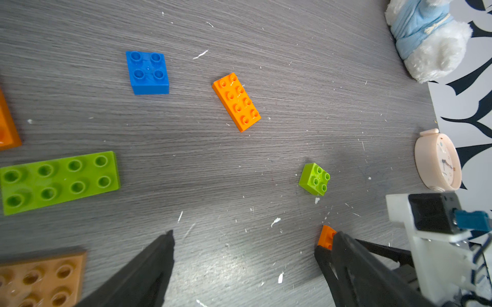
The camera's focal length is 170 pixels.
1. Give the horizontal offset in the image from the fingertips to the lime oblong brick at (65, 184). Roughly is fine.
Left 6 inches
2. How should I move, left or right, to get my gripper in line with the blue square brick at (149, 80)?
Left
3. From the fingertips, how far forward (along the gripper axis) is the blue square brick at (149, 80)? Roughly is fine.
Around 4 inches
4. I need to know whether the orange oblong brick at (325, 234) is less than 4 inches from the hand's fingertips.
No
5. According to the camera on the gripper, do we move up or down to point at the blue square brick at (149, 80)?
Up
